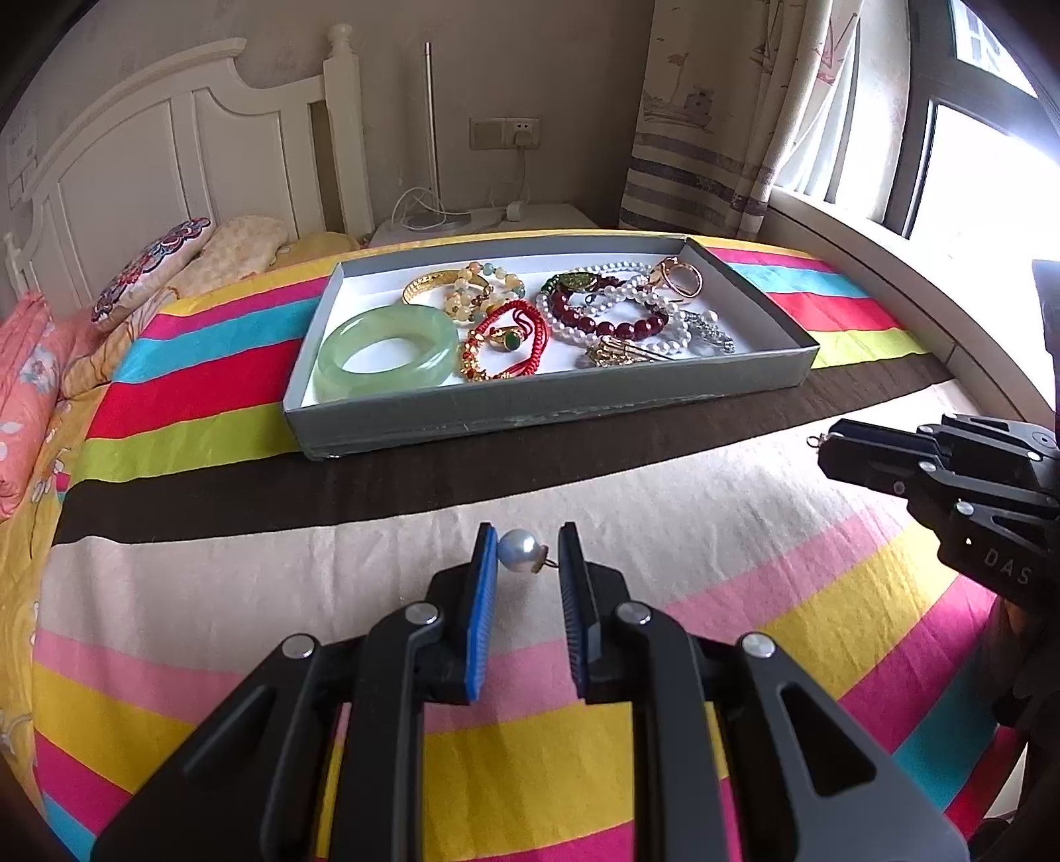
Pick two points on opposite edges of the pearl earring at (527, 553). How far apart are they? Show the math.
True size ≈ 1.3 cm
Opposite edges: (527, 530), (527, 573)
Apparent size = 573 - 530 = 43 px
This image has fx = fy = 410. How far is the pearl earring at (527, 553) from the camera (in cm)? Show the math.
Distance = focal length × true size / apparent size = 410 × 1.3 / 43 = 12.4 cm
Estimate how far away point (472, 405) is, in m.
0.166
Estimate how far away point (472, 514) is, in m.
0.155
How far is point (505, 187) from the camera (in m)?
0.900
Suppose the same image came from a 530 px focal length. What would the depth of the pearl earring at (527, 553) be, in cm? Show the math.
Distance = focal length × true size / apparent size = 530 × 1.3 / 43 = 16.0 cm
